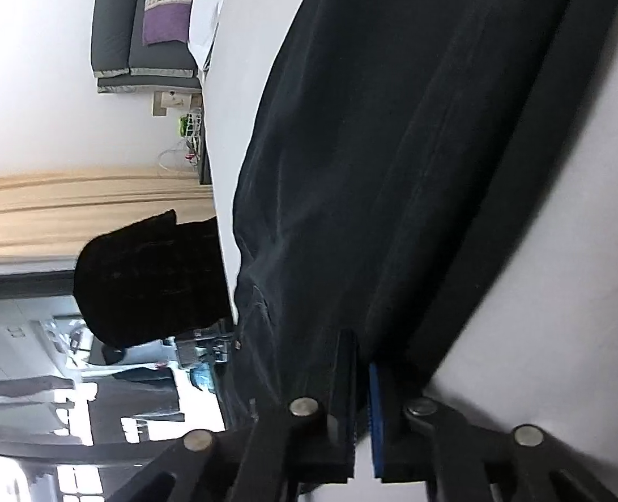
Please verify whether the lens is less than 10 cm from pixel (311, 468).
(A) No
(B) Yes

B

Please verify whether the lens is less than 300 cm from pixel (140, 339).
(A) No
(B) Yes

B

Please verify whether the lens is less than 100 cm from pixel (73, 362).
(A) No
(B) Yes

A

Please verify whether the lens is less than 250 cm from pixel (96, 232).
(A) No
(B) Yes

B

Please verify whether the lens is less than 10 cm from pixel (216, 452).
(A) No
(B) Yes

B

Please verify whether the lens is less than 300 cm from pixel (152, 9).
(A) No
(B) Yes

B

